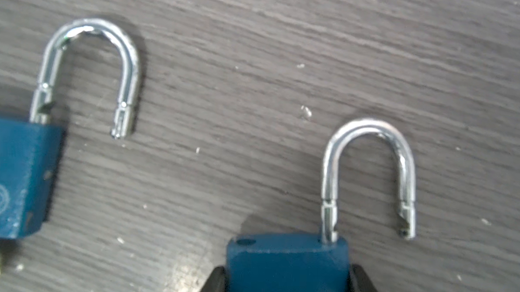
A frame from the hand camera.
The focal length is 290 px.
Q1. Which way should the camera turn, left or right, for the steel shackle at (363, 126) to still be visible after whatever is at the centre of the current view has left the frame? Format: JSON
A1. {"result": "right"}

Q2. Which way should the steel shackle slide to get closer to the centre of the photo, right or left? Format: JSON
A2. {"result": "left"}

